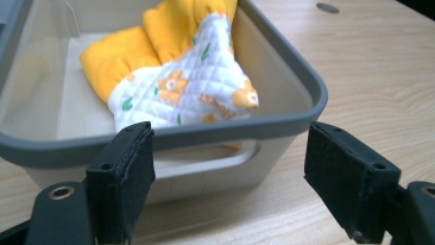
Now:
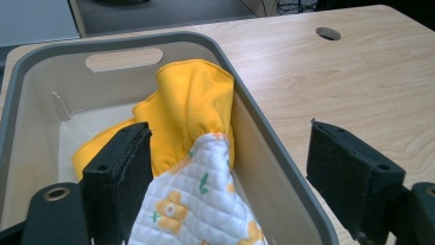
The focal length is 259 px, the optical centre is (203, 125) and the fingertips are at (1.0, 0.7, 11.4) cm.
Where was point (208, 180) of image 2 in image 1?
[210, 48]
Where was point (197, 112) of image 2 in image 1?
out of view
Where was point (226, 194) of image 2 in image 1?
[226, 54]
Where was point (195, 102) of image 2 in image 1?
out of view
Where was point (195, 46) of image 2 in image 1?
out of view
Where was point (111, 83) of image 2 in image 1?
[121, 6]
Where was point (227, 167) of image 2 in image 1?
[228, 38]
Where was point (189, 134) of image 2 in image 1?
[195, 20]
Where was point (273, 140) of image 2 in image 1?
[271, 30]
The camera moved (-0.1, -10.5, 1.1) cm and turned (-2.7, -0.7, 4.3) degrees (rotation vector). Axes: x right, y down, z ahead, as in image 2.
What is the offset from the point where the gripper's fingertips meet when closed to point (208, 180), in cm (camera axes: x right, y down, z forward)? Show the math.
Same point in image 1: (210, 48)
Lens distortion: small
Corrected for the turn = (210, 48) rotated by (2.7, 0.7, -4.3) degrees = (207, 34)
Disparity in y = 34 - 180 = -146 px
Pixels from centre = 34 - 125 = -91 px
Depth = (focal length * move down - pixels from centre * move ahead) / disparity = (259 * (-10.5) - (-91) * 1.1) / (-146) = (-2719.5 - (-100.1)) / (-146) = -2619.4 / (-146) = 17.9 cm
Right of the camera = (x - centre x) * depth / focal length = (208 - 203) * 17.9 / 259 = 0.3 cm
Down from the camera = (y - centre y) * depth / focal length = (180 - 125) * 17.9 / 259 = 3.8 cm
From the fingertips = (right, down, depth) - fingertips = (0.3, 3.8, 17.9) - (1.0, 0.7, 11.4) = (-0.7, 3.1, 6.5) cm
Between the fingers? no
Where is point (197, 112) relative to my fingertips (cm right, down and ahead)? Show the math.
Same point in image 1: out of view, so can't triangulate
Depth ≈ 19.7 cm
Right of the camera = (x - centre x) * depth / focal length = (197 - 203) * 19.7 / 259 = -0.5 cm
Down from the camera = (y - centre y) * depth / focal length = (112 - 125) * 19.7 / 259 = -1.0 cm
From the fingertips = (right, down, depth) - fingertips = (-0.5, -1.0, 19.7) - (1.0, 0.7, 11.4) = (-1.5, -1.7, 8.3) cm
Between the fingers? no
